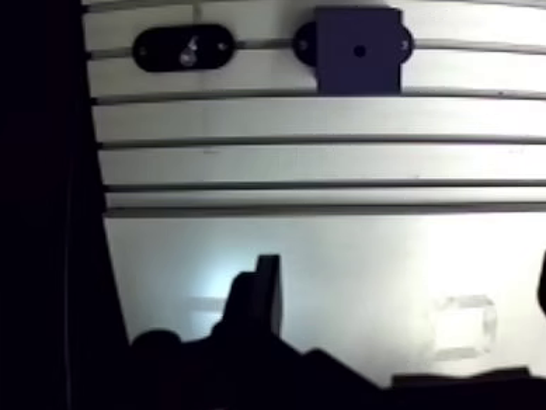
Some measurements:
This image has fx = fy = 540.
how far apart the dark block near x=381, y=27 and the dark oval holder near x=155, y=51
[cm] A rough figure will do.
About 22 cm

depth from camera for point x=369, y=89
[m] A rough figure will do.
About 0.46 m

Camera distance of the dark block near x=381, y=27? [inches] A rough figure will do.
About 17 in

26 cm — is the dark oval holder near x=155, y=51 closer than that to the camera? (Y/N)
N

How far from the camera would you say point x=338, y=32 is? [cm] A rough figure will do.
About 44 cm

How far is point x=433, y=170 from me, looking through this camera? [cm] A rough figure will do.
About 56 cm

